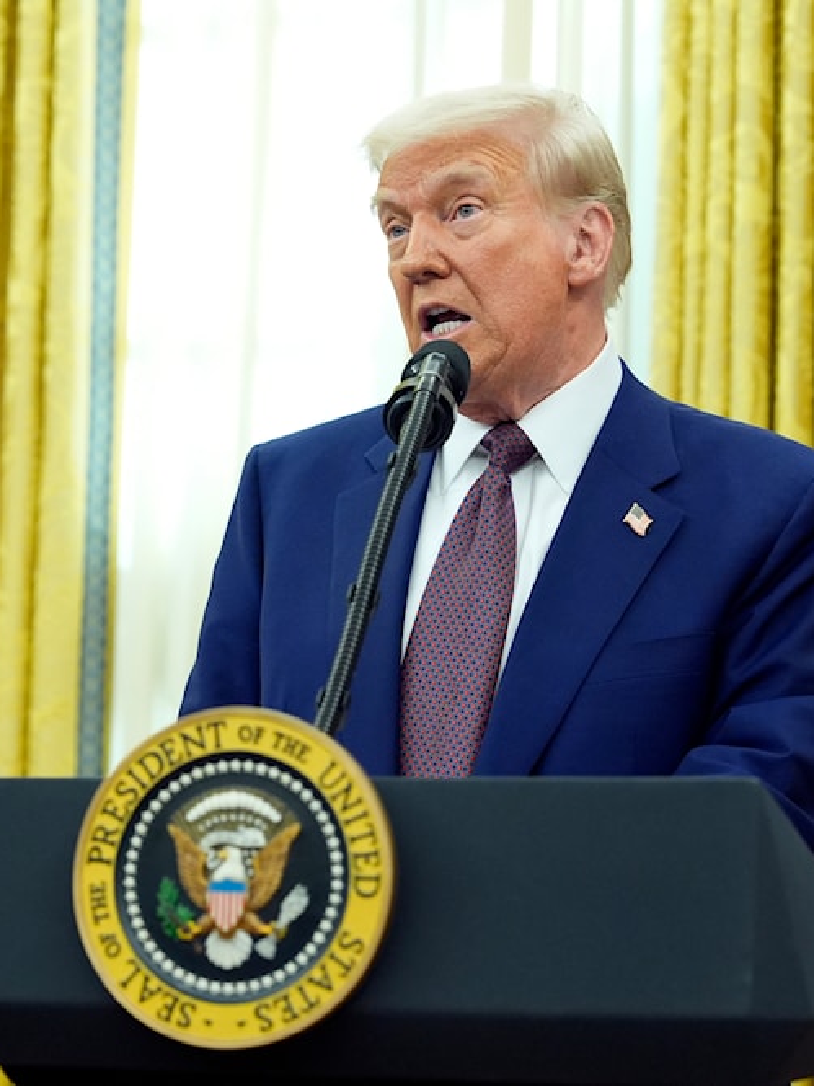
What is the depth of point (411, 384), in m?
1.502
